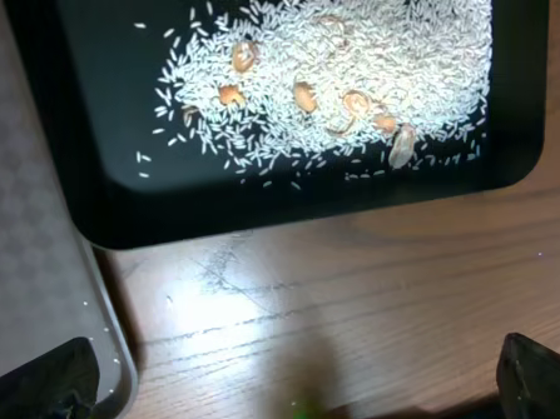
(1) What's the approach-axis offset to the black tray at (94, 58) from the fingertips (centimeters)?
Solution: Approx. 18.0cm
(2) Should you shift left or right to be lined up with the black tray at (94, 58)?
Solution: Left
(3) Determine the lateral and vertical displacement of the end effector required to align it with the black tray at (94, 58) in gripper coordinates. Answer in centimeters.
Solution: Left 11.4cm and up 6.1cm
